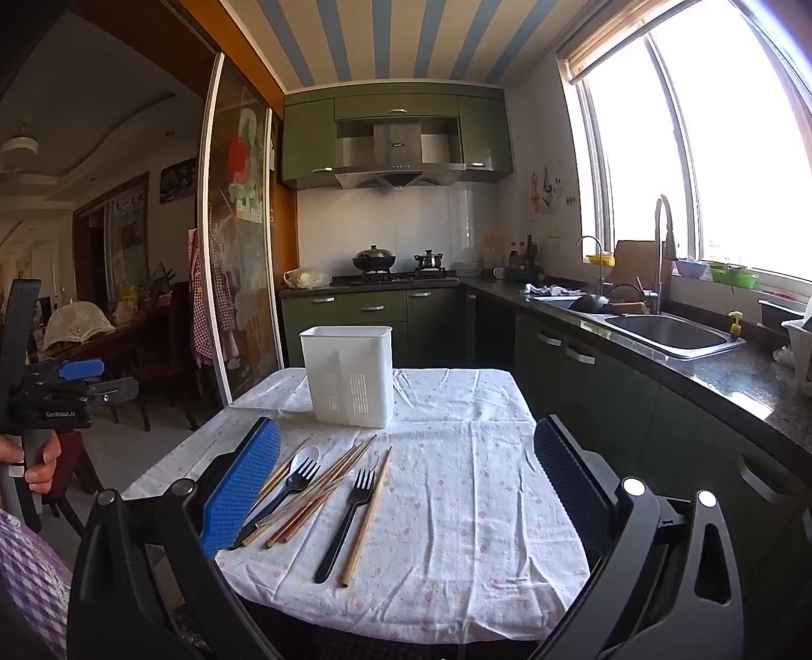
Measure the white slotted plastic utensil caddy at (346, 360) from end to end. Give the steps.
Actual size: about 16.5 cm
Edge pixels: (345, 326), (348, 424)
Apparent size = sqrt((348 - 345)^2 + (424 - 326)^2) = 98 px
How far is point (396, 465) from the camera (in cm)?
39.9
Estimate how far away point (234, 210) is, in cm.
138.0
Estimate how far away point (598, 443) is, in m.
0.65
